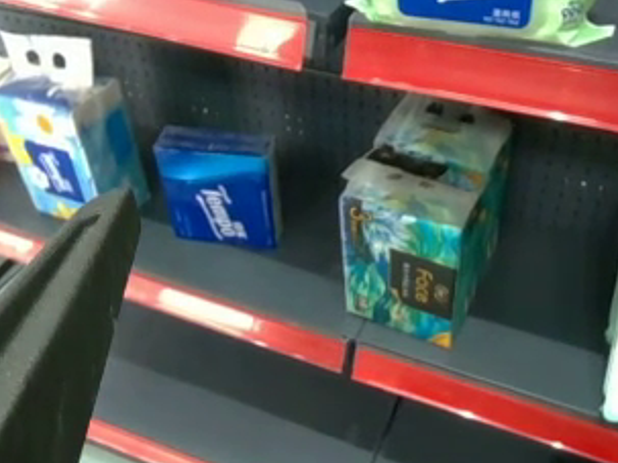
Point 380,398 nearer to the lens than point 382,103?
Answer: No
the depth at point 398,80?
Answer: Point 398,80 sits about 50.1 centimetres away.
Which is closer: point 135,394, point 431,380?
Answer: Pretty sure it's point 431,380.
How far does point 135,394 sit from point 398,80?
Answer: I'd say 83.3 centimetres.
